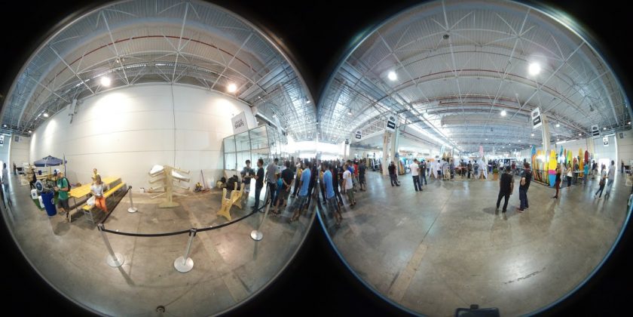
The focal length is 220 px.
the black rope barrier at x=183, y=231 depth estimate: 4.34 m
